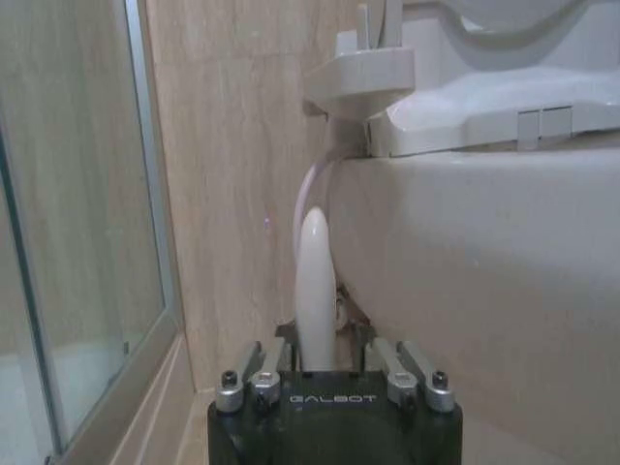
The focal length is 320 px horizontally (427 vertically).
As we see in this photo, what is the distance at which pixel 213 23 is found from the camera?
66.2 cm

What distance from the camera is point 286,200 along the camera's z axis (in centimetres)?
72.3

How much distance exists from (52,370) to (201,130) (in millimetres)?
425

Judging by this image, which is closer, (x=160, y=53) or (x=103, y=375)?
(x=103, y=375)

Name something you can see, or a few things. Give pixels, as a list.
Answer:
- toilet brush (315, 285)

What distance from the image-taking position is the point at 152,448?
0.52 meters

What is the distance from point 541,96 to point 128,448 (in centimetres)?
73.3

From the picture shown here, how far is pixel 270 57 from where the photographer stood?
70.8 centimetres

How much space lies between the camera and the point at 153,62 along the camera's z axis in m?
0.64

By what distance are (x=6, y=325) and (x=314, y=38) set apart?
65.2cm

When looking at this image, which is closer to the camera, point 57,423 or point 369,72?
point 369,72

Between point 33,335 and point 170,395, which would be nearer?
point 33,335

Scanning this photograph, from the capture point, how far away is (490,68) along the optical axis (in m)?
0.45

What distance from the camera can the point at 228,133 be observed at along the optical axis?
68.9 cm

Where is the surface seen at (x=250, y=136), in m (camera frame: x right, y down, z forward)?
(-0.143, -0.167, 0.694)

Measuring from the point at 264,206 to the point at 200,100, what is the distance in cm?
22.0

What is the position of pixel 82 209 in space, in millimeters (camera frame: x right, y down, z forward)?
(-367, -32, 493)

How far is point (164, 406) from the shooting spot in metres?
0.60
